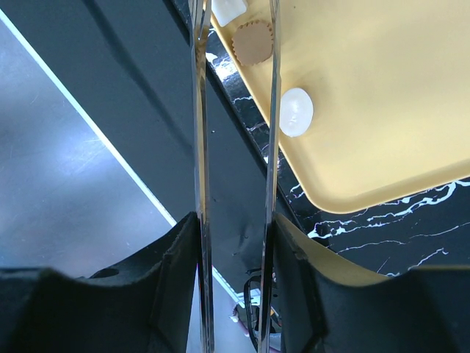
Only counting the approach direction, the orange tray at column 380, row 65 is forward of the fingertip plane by 11.6cm.
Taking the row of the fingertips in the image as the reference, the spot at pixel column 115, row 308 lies below it.
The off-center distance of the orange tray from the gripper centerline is 10.6cm right.
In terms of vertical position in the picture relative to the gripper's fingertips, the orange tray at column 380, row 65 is further up.
